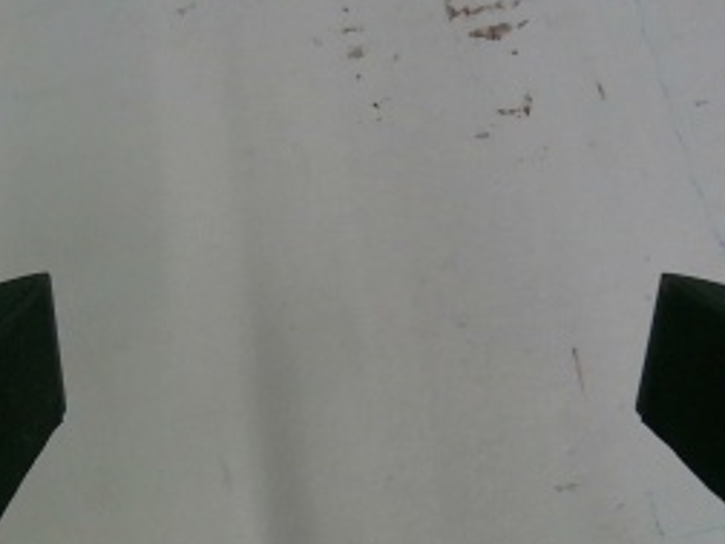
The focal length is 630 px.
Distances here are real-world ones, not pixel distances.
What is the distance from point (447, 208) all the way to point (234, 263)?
80 millimetres

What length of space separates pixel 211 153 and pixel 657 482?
0.191 metres

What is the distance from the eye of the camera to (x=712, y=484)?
3.60 inches

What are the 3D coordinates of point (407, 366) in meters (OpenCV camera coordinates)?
(0.015, 0.033, 0.219)

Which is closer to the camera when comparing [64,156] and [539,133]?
[64,156]

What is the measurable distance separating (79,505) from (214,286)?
0.274ft

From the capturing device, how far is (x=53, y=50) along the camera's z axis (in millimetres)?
223

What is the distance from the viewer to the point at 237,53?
234 millimetres

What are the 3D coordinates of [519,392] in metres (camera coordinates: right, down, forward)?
(0.053, 0.041, 0.223)

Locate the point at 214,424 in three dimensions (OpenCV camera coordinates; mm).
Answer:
(-50, 51, 206)

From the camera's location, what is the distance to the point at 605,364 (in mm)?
229

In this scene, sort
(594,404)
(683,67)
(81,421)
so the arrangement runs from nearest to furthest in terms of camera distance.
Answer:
(81,421) → (594,404) → (683,67)

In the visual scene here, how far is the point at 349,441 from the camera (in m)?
0.211

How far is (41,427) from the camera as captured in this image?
0.085 metres

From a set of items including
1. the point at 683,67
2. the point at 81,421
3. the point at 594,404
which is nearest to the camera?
the point at 81,421

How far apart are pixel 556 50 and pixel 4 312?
233mm

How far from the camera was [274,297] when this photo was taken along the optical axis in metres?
0.217

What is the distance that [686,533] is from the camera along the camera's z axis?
0.221 m

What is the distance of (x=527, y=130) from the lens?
0.244m

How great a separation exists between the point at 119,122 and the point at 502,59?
148 mm

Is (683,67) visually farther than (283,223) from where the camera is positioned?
Yes

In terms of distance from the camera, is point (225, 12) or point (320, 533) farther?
point (225, 12)

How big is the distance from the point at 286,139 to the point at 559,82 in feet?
0.357
